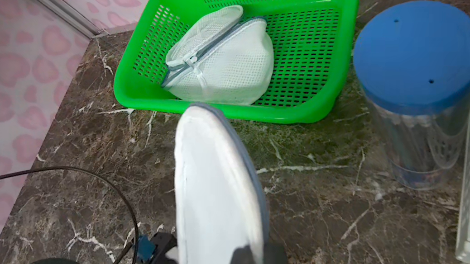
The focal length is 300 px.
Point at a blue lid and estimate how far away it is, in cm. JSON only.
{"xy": [419, 47], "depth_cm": 17.8}
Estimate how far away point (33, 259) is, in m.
0.543
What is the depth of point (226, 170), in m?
0.109
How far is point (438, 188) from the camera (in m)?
0.317
